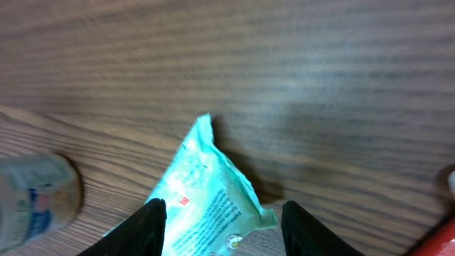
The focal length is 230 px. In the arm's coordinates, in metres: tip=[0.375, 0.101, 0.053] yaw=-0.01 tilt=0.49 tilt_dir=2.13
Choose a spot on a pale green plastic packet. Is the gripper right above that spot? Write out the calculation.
Pale green plastic packet: at (217, 212)
Going straight down, the gripper lands at: (242, 189)
Offset right in the image ≈ -0.013 m
Offset up in the image ≈ -0.014 m
Image right, in the arm's axes = (cos(yaw), sin(yaw)) = (cos(-0.01), sin(-0.01)) = (1.000, -0.010)
Image up, in the arm's axes = (-sin(yaw), cos(yaw)) = (0.010, 1.000)
Move = offset right * image right + offset up * image up = -0.013 * (1.000, -0.010) + (-0.014) * (0.010, 1.000) = (-0.013, -0.014) m
New position = tip + move = (0.375, 0.101) + (-0.013, -0.014) = (0.362, 0.087) m
Distance to move = sqrt((-0.013)^2 + (-0.014)^2) = 0.019 m
Lined up (within 0.02 m)? 0.019 < 0.02, so yes
